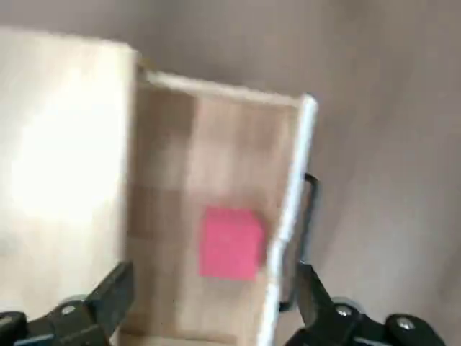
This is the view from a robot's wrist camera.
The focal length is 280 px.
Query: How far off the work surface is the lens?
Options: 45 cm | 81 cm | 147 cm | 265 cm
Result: 45 cm
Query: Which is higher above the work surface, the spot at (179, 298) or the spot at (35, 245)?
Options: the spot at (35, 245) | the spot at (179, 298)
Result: the spot at (35, 245)
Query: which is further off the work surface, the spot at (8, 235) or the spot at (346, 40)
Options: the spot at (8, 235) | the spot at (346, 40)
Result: the spot at (8, 235)
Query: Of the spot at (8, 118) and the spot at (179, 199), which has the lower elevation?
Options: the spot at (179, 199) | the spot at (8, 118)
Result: the spot at (179, 199)
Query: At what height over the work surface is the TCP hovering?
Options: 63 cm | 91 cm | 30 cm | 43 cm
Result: 30 cm
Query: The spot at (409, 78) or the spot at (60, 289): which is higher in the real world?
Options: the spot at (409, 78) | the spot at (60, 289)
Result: the spot at (60, 289)
